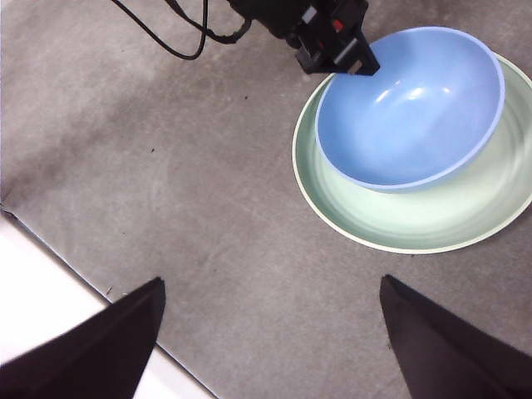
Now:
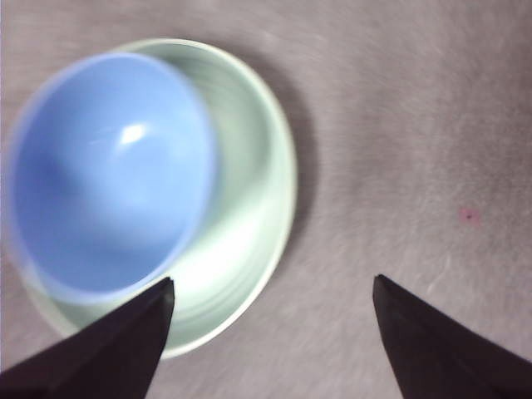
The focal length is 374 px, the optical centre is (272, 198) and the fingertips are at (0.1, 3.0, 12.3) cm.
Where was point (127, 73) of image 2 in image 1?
[452, 48]
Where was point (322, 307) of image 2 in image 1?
[515, 280]
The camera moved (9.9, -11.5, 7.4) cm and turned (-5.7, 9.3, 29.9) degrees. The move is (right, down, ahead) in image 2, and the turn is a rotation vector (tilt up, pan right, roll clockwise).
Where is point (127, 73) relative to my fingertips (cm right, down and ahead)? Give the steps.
In image 1: (452, 48)
Lens distortion: small
Without the rotation = (452, 48) rotated by (5.7, -9.3, -29.9) degrees = (286, -44)
Shift in x = 286 - 127 = 159 px
Pixels from centre = 286 - 272 = 14 px
Depth = (focal length × move right - pixels from centre × move ahead) / shift = (374 × 9.9 - 14 × 7.4) / 159 = (3702.6 - 103.6) / 159 = 3599 / 159 = 22.6 cm
Right of the camera = (x - centre x) × depth / focal length = (127 - 272) × 22.6 / 374 = -8.8 cm
Down from the camera = (y - centre y) × depth / focal length = (73 - 198) × 22.6 / 374 = -7.6 cm
Offset = (right, down, depth) - fingertips = (-8.8, -7.6, 22.6) - (0.1, 3.0, 12.3) = (-8.9, -10.6, 10.3) cm
If I closed now, would that point be between the fingertips? no
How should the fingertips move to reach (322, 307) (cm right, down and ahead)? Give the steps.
In image 1: (515, 280)
Lens distortion: small
Without the rotation = (515, 280) rotated by (5.7, -9.3, -29.9) degrees = (437, 133)
Shift in y = 133 - 307 = -174 px
Pixels from centre = 133 - 198 = -65 px
Depth = (focal length × move down - pixels from centre × move ahead) / shift = (374 × (-11.5) - (-65) × 7.4) / (-174) = (-4301 - (-481)) / (-174) = -3820 / (-174) = 22.0 cm
Right of the camera = (x - centre x) × depth / focal length = (322 - 272) × 22.0 / 374 = 2.9 cm
Down from the camera = (y - centre y) × depth / focal length = (307 - 198) × 22.0 / 374 = 6.4 cm
Offset = (right, down, depth) - fingertips = (2.9, 6.4, 22.0) - (0.1, 3.0, 12.3) = (2.8, 3.4, 9.7) cm
If I closed now, would that point be between the fingertips? no
